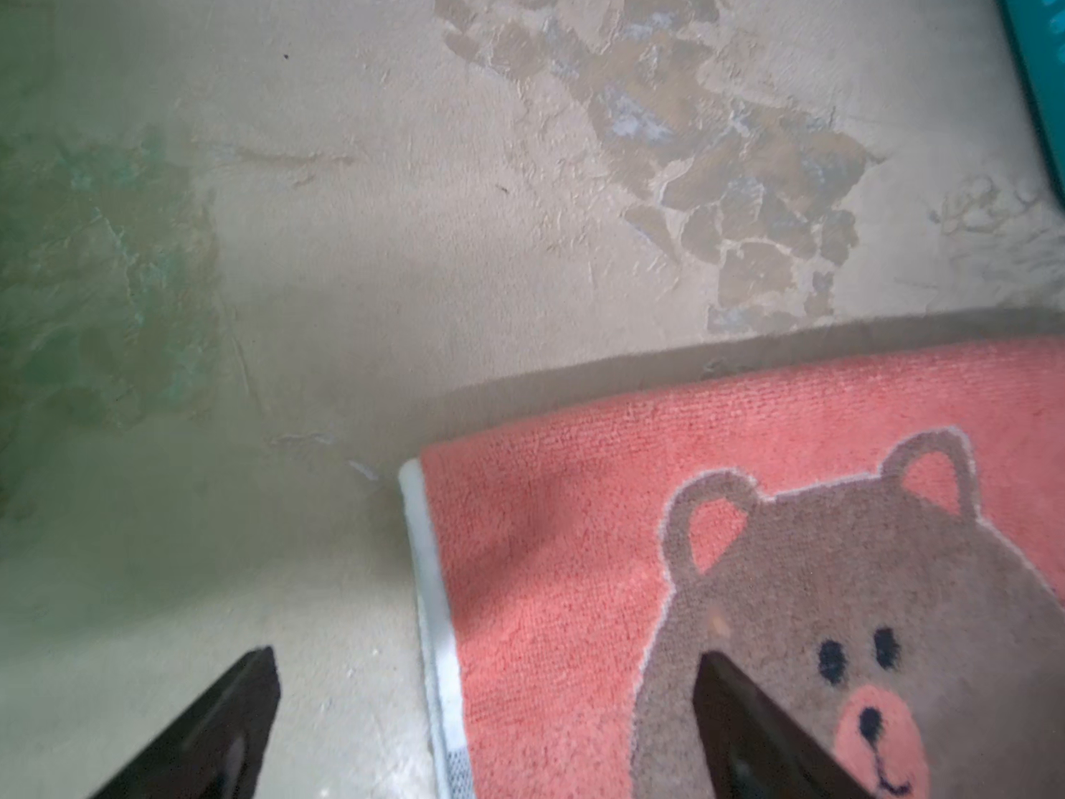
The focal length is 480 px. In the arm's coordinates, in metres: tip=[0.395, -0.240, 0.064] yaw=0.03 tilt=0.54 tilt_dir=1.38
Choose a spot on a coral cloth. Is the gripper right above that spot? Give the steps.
Coral cloth: at (898, 525)
Going straight down, the gripper lands at: (462, 556)
Error right in the picture ≈ 0.146 m
Error up in the picture ≈ 0.002 m
Picture right, in the arm's axes = (cos(yaw), sin(yaw)) = (cos(0.03), sin(0.03)) = (1.000, 0.030)
Picture up, in the arm's axes = (-sin(yaw), cos(yaw)) = (-0.030, 1.000)
Move = error right × picture right + error up × picture up = 0.146 × (1.000, 0.030) + 0.002 × (-0.030, 1.000) = (0.146, 0.006) m
Target = tip + move = (0.395, -0.240) + (0.146, 0.006) = (0.541, -0.234) m
Length of the move = √(0.146² + 0.006²) = 0.146 m
Lined up (within 0.02 m)? 0.146 ≥ 0.02, so no
